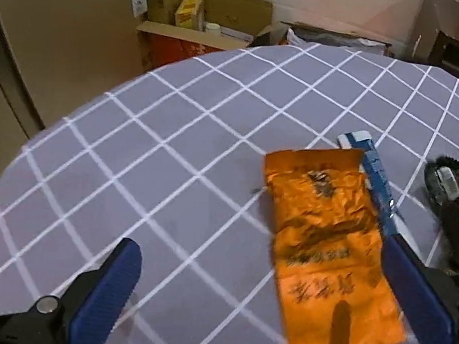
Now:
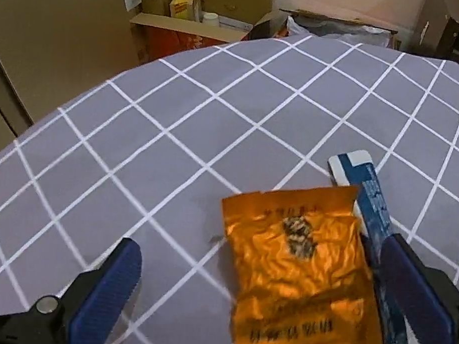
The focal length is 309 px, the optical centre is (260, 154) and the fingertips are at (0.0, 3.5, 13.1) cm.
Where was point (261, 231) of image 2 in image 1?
[294, 178]
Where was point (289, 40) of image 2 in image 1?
[299, 47]
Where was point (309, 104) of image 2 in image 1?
[320, 96]
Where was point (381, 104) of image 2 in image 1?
[377, 99]
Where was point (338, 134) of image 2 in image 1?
[344, 119]
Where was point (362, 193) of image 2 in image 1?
[365, 160]
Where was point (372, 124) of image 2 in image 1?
[370, 113]
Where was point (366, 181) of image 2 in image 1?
[367, 151]
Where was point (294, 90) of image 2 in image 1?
[308, 85]
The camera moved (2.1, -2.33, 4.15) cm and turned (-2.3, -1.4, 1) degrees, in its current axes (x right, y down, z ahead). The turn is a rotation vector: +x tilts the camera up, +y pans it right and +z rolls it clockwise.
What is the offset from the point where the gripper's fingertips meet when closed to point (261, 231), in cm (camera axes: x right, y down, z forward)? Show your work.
Match in image 1: (294, 178)
Lens distortion: small
Without the rotation = (294, 178) rotated by (2.3, 1.4, -1) degrees = (302, 165)
Disparity in y = 165 - 231 = -66 px
Pixels from centre = 165 - 154 = 11 px
Depth = (focal length × move down - pixels from centre × move ahead) / disparity = (309 × (-2.33) - 11 × 4.15) / (-66) = (-719.97 - 45.65) / (-66) = -765.62 / (-66) = 11.6 cm
Right of the camera = (x - centre x) × depth / focal length = (261 - 260) × 11.6 / 309 = 0.0 cm
Down from the camera = (y - centre y) × depth / focal length = (231 - 154) × 11.6 / 309 = 2.9 cm
From the fingertips = (right, down, depth) - fingertips = (0.0, 2.9, 11.6) - (0.0, 3.5, 13.1) = (0.0, -0.6, -1.5) cm
Between the fingers? yes
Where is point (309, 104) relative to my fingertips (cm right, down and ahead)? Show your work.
Match in image 1: (320, 96)
Lens distortion: small
Without the rotation = (320, 96) rotated by (2.3, 1.4, -1) degrees = (327, 82)
Disparity in y = 82 - 104 = -22 px
Pixels from centre = 82 - 154 = -72 px
Depth = (focal length × move down - pixels from centre × move ahead) / disparity = (309 × (-2.33) - (-72) × 4.15) / (-22) = (-719.97 - (-298.8)) / (-22) = -421.17 / (-22) = 19.1 cm
Right of the camera = (x - centre x) × depth / focal length = (309 - 260) × 19.1 / 309 = 3.0 cm
Down from the camera = (y - centre y) × depth / focal length = (104 - 154) × 19.1 / 309 = -3.1 cm
From the fingertips = (right, down, depth) - fingertips = (3.0, -3.1, 19.1) - (0.0, 3.5, 13.1) = (3.0, -6.6, 6.0) cm
Between the fingers? no
